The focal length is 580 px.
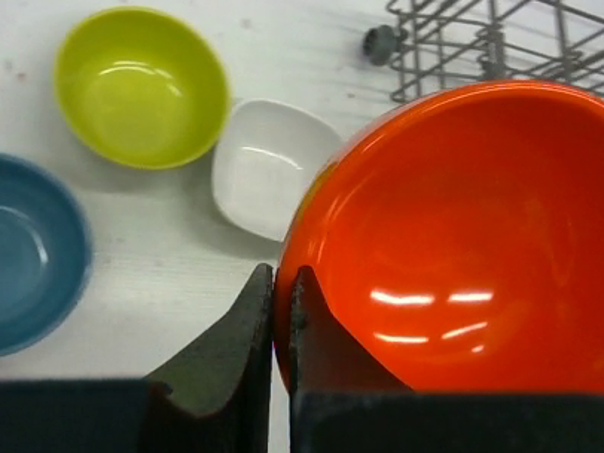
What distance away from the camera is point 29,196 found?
0.354 metres

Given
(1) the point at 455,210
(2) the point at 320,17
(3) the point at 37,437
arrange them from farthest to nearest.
(2) the point at 320,17 → (1) the point at 455,210 → (3) the point at 37,437

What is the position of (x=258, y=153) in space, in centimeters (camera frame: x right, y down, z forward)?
(-3.3, -5.6, 44.4)

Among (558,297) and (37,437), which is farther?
(558,297)

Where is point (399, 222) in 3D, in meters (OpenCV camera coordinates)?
(0.030, -0.001, 0.181)

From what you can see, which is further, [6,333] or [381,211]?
[6,333]

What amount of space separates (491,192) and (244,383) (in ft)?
0.382

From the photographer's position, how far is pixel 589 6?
2.233ft

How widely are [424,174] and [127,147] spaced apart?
0.927 ft

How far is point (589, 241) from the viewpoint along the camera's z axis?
0.539ft

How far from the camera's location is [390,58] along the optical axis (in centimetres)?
52.2

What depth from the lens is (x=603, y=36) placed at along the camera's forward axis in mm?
673

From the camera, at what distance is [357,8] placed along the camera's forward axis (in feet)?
1.721

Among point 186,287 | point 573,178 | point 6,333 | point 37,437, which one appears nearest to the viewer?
point 37,437

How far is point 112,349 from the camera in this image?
0.379 m

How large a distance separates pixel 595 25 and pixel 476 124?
63.8 centimetres

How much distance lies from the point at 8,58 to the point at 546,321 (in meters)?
0.370

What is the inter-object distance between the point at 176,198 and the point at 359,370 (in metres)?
0.350

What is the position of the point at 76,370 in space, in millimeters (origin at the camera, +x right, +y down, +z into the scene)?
(-141, 90, 368)

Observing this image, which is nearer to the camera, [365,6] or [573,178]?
[573,178]

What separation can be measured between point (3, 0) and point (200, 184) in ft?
0.596

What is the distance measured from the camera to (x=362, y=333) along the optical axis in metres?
0.179

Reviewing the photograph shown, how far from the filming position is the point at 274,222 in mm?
441
